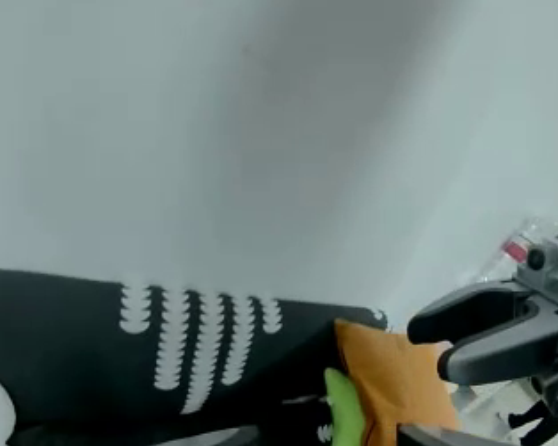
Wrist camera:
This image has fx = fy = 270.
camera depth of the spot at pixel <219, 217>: 38.0 cm
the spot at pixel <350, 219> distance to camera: 46.2 cm
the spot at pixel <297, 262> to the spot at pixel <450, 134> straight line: 36.7 cm
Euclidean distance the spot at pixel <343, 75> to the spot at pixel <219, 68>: 15.3 cm
